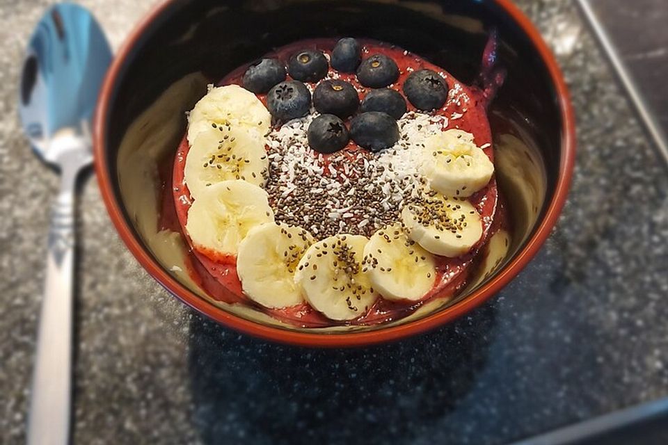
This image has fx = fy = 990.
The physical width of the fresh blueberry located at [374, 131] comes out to 1.8 centimeters.
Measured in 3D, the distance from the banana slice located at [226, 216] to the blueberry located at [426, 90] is 9.1 centimeters.
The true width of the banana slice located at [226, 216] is 3.0 centimeters.
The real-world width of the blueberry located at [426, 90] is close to 1.7 centimeters.
